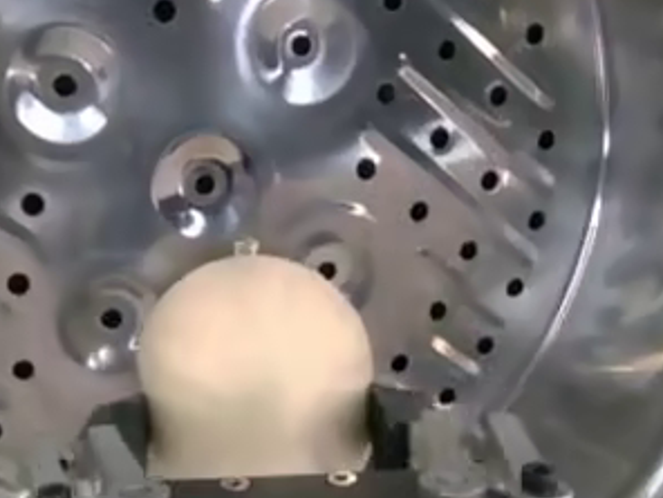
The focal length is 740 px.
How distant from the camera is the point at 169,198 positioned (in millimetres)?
221

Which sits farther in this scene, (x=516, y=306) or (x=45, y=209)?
(x=516, y=306)

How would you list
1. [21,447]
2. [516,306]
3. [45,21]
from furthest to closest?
[516,306] → [21,447] → [45,21]

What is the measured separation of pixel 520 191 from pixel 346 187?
0.06m

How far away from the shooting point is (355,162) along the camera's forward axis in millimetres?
238

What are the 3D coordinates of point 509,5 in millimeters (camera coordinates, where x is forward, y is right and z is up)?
(244, 55, 77)

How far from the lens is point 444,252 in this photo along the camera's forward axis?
256mm

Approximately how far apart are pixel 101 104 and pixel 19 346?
7.8 centimetres

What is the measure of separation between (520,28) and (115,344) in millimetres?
164

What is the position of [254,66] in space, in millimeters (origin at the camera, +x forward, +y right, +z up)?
(220, -24, 55)

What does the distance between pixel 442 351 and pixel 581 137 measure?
0.280 feet

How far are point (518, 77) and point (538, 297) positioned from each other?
0.250 feet

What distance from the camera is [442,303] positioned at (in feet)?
0.87

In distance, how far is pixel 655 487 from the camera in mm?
214

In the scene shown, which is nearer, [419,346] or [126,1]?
[126,1]

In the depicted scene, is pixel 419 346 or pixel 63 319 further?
pixel 419 346

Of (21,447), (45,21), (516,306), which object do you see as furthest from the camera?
(516,306)

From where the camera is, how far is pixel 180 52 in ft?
0.70

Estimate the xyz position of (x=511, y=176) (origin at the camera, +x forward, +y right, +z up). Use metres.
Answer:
(0.257, 0.059, 0.024)

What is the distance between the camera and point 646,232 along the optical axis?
0.25m

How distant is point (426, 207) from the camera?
0.833 feet

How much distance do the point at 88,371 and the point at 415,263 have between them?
11.3 cm

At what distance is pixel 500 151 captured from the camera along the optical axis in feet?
0.83
